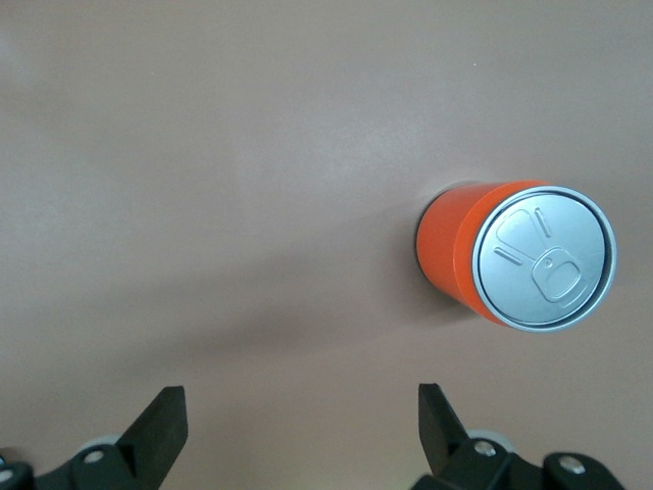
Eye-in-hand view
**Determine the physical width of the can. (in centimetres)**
16.6

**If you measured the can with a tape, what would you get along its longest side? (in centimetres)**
24.8

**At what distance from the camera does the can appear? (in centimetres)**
43.8

